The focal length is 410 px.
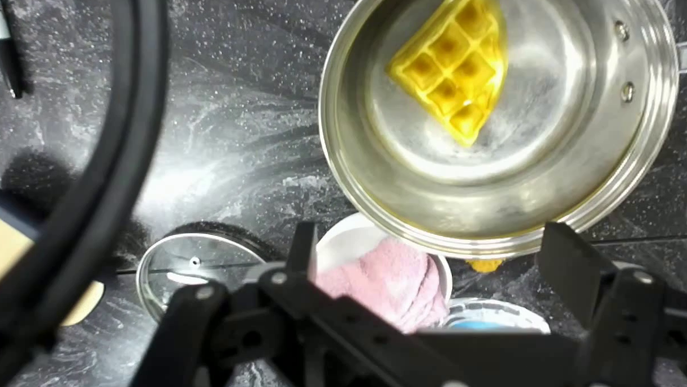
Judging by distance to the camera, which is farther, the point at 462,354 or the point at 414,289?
the point at 414,289

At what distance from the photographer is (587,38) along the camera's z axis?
263 mm

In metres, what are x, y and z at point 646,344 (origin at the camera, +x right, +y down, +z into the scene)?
(0.061, 0.030, 0.083)

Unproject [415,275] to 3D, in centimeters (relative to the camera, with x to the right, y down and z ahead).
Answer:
(6.0, 6.8, 34.1)

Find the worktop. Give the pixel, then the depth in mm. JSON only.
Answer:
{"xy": [238, 115], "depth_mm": 347}

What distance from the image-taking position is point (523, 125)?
0.30 meters

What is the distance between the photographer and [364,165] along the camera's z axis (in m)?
0.28

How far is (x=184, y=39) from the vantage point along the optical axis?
325 mm

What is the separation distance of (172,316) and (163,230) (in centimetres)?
34.6

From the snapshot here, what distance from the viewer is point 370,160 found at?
296mm

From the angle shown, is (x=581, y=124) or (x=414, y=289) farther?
(x=414, y=289)

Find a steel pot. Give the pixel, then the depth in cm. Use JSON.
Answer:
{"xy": [493, 209], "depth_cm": 29.9}

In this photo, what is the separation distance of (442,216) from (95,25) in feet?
1.01

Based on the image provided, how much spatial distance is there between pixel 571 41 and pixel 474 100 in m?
0.08

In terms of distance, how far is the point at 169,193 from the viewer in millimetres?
394

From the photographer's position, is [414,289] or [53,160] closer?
[414,289]

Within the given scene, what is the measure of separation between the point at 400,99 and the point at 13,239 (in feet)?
1.39

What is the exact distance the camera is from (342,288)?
1.152ft

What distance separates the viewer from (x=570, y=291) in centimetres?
13.7
